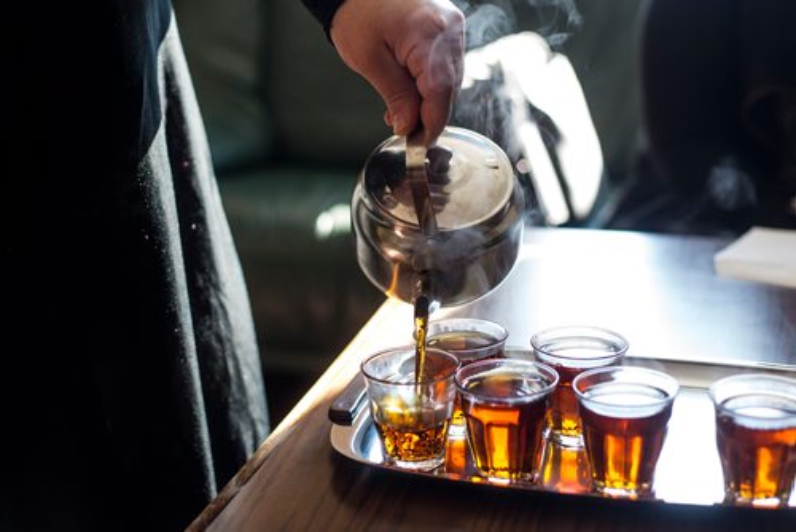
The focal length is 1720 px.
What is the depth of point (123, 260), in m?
1.42
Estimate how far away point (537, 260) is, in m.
1.72
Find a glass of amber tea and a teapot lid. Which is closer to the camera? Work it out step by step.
Glass of amber tea: pixel (624, 426), depth ≈ 116.8 cm
Teapot lid: pixel (449, 179), depth ≈ 131.8 cm
Depths: 116.8 < 131.8
Answer: glass of amber tea
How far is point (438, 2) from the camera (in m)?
1.31
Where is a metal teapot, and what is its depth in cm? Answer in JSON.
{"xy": [456, 220], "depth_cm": 131.0}
